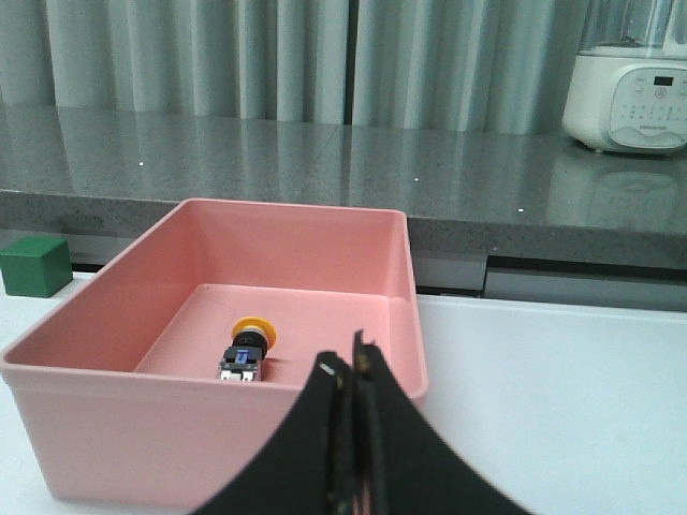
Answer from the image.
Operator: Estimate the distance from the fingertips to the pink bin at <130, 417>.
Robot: Approximately 225 millimeters.
